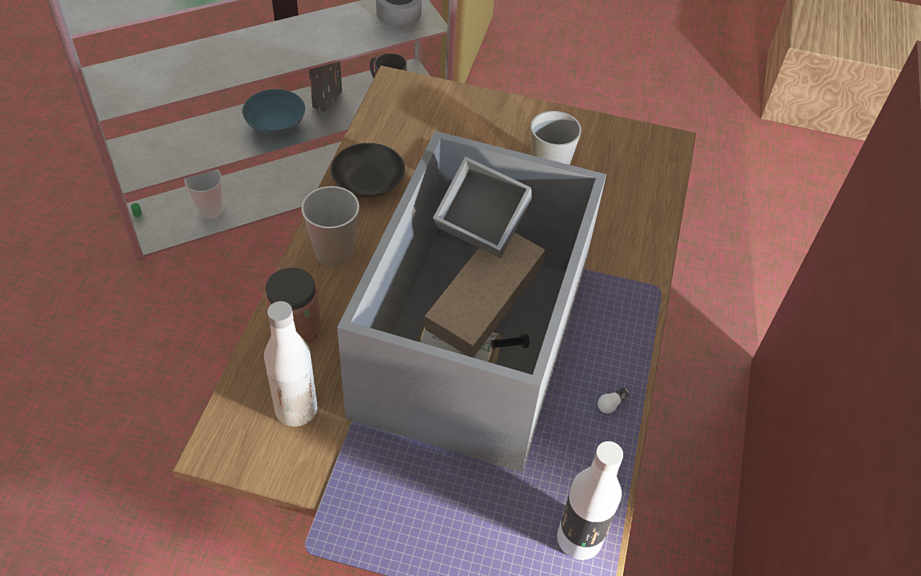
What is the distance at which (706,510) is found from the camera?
198.9 cm

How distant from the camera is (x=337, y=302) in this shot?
57.94 inches

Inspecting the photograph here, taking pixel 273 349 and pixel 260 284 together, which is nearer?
pixel 273 349

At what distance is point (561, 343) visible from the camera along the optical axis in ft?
4.714

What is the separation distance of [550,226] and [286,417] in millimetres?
490

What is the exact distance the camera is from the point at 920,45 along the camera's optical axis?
1.508 meters

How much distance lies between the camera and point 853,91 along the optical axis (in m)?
2.619

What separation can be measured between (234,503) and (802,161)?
1.789 meters

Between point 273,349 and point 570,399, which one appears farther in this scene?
point 570,399

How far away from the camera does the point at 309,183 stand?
2514 mm

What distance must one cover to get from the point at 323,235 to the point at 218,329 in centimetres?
87.0

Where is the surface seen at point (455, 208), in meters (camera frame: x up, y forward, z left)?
(0.116, 1.376, 0.008)

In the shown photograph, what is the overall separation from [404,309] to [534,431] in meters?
0.287

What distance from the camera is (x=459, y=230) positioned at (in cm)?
131.0

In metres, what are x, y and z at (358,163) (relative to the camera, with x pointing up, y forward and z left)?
(0.217, 1.653, 0.178)

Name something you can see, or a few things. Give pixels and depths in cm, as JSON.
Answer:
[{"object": "box", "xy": [483, 294], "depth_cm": 133.1}, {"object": "bulb", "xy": [612, 400], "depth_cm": 135.0}]

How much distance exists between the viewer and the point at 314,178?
8.288ft

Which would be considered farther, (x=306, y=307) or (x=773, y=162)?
(x=773, y=162)
